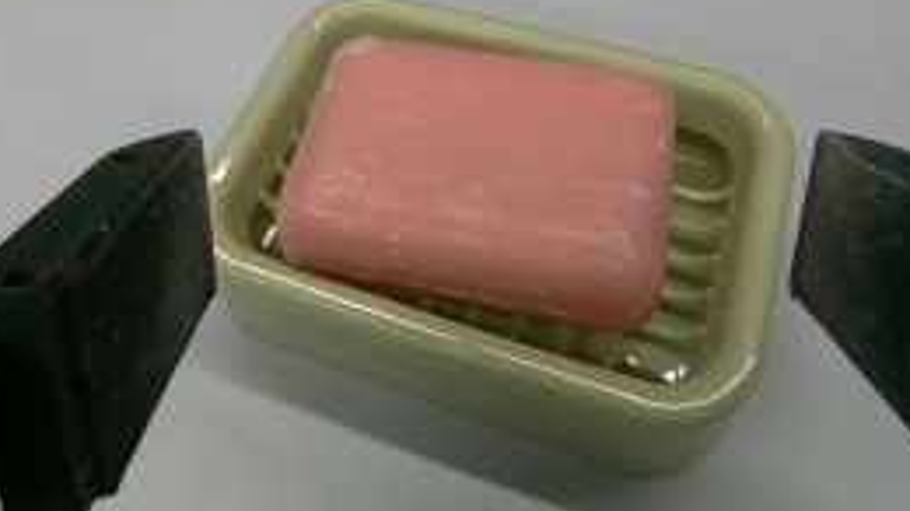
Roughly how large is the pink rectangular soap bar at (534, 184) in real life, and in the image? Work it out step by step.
Actual size ≈ 7.4 cm
Edge pixels: (304, 140), (671, 211)
Size in pixels = √((671 - 304)² + (211 - 140)²) = 374 px
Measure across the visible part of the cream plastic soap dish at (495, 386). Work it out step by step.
Actual size ≈ 8.9 cm
Edge pixels: (452, 406), (543, 32)
Size in pixels = √((543 - 452)² + (406 - 32)²) = 385 px
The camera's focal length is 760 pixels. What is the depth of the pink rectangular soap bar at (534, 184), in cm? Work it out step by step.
Distance = focal length · actual size / size in pixels = 760 · 7.4 / 374 = 15.0 cm
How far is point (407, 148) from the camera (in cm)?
15.3
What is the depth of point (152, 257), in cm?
8.1
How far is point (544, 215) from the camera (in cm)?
14.4
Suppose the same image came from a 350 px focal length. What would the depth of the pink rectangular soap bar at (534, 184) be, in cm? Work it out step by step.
Distance = focal length · actual size / size in pixels = 350 · 7.4 / 374 = 6.9 cm
